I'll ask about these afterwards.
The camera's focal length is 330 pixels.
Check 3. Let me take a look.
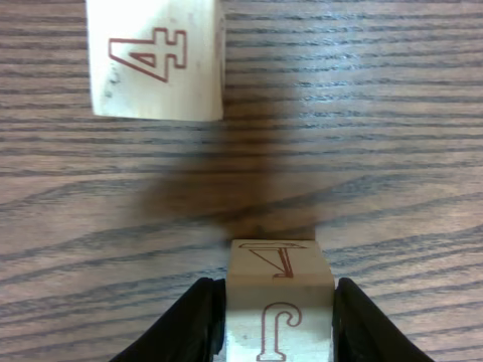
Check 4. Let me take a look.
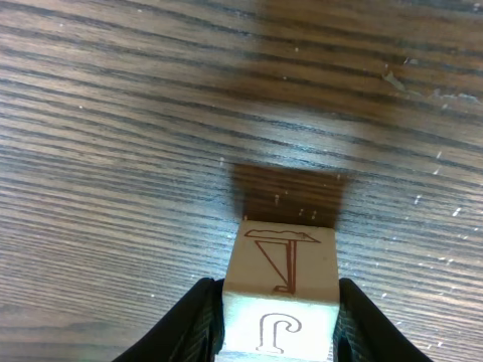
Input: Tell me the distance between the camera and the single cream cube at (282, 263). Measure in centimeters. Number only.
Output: 9.0
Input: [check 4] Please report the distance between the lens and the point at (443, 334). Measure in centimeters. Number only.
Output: 12.4
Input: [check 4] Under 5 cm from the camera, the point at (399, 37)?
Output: No.
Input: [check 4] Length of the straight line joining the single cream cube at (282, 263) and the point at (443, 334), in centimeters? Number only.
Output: 8.7
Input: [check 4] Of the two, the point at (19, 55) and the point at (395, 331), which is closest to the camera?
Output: point at (395, 331)
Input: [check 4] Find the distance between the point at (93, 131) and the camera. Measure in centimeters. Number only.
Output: 10.1
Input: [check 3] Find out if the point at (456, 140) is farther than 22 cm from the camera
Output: No.
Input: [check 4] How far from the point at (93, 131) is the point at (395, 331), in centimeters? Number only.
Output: 9.5
